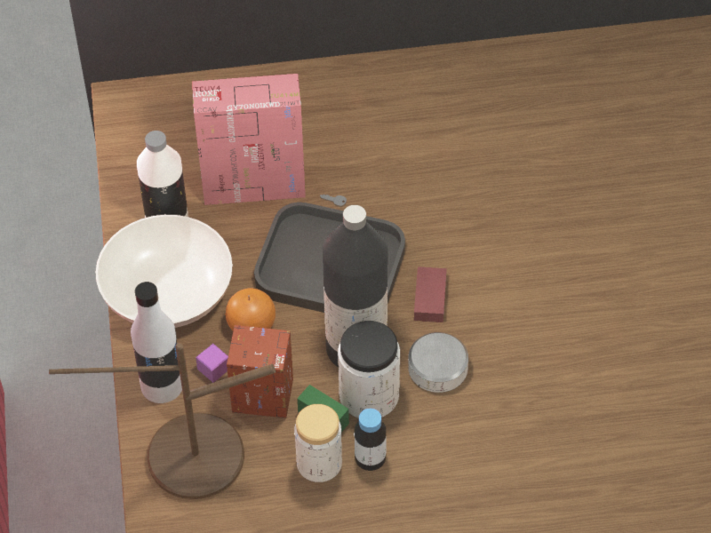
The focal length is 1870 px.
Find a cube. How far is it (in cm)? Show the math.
Position in the image: (212, 362)
Opposite edges: (202, 372), (222, 352)
Span in the image = sqrt((222 - 202)^2 + (372 - 352)^2) = 28 px
Physical span: about 4.0 cm
Distance from the camera = focal length * physical span / span in the image = 1870 * 4.0 / 28 = 267.1 cm
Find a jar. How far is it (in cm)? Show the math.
Position in the image: (369, 368)
Opposite edges: (368, 321), (368, 408)
Span in the image = 408 - 321 = 87 px
Physical span: about 12.4 cm
Distance from the camera = focal length * physical span / span in the image = 1870 * 12.4 / 87 = 266.5 cm
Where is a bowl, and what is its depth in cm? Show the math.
Position in the image: (166, 262)
Opposite edges: (97, 263), (230, 276)
Span in the image = sqrt((230 - 97)^2 + (276 - 263)^2) = 134 px
Physical span: about 19.5 cm
Distance from the camera = focal length * physical span / span in the image = 1870 * 19.5 / 134 = 272.1 cm
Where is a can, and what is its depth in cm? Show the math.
Position in the image: (438, 361)
Opposite edges: (438, 332), (438, 392)
Span in the image = 392 - 332 = 60 px
Physical span: about 8.8 cm
Distance from the camera = focal length * physical span / span in the image = 1870 * 8.8 / 60 = 274.3 cm
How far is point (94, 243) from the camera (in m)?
3.930
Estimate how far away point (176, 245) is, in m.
2.793
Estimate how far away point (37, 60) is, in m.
4.240
